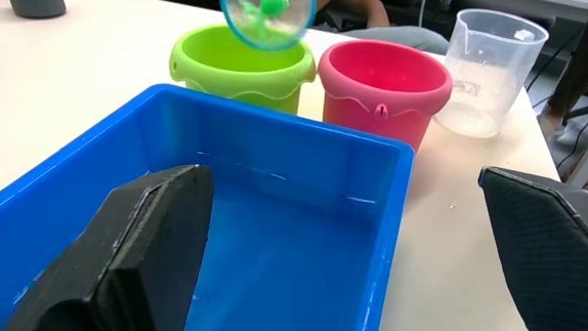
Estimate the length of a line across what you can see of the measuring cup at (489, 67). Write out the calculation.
Actual span ≈ 13.7 cm
Edge pixels: (470, 136), (506, 13)
Apparent span = √((506 − 470)² + (136 − 13)²) = 128 px
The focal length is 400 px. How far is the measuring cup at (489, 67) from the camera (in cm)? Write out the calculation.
Depth = focal length × actual span ÷ apparent span = 400 × 13.7 ÷ 128 = 42.8 cm
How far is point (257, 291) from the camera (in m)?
0.247
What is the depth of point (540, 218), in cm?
7.4
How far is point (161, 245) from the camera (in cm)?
6.5
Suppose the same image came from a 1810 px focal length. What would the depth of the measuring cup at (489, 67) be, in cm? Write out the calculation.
Depth = focal length × actual span ÷ apparent span = 1810 × 13.7 ÷ 128 = 193.7 cm
